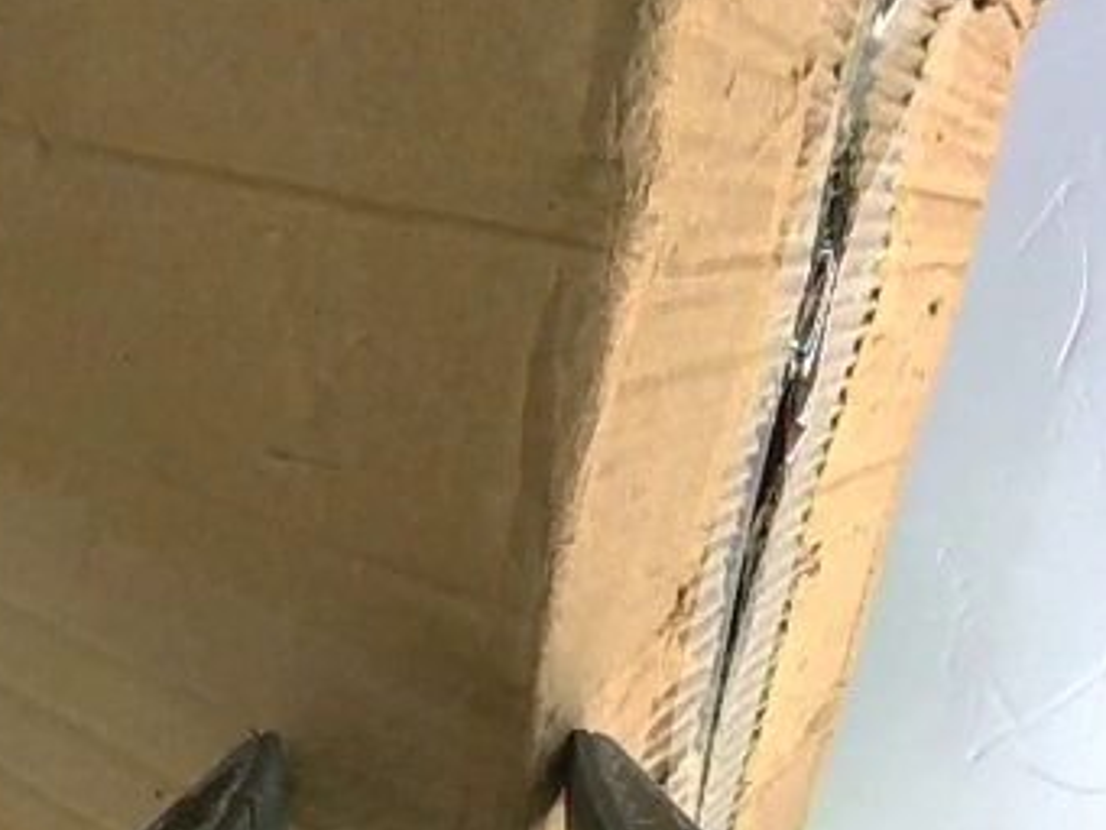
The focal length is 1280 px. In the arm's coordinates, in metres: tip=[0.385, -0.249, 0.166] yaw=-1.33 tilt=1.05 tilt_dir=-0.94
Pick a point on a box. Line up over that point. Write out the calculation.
Box: pixel (264, 267)
Where the gripper would land: (17, 614)
Gap right in the image ≈ 0.006 m
Gap up in the image ≈ 0.054 m
Image right, in the arm's axes = (cos(yaw), sin(yaw)) = (cos(-1.33), sin(-1.33)) = (0.238, -0.971)
Image up, in the arm's axes = (-sin(yaw), cos(yaw)) = (0.971, 0.238)
Move = gap right × image right + gap up × image up = 0.006 × (0.238, -0.971) + 0.054 × (0.971, 0.238) = (0.054, 0.007) m
New position = tip + move = (0.385, -0.249) + (0.054, 0.007) = (0.439, -0.242) m
Distance to move = √(0.054² + 0.007²) = 0.054 m
Lined up already (within 0.02 m)? 0.054 ≥ 0.02, so no
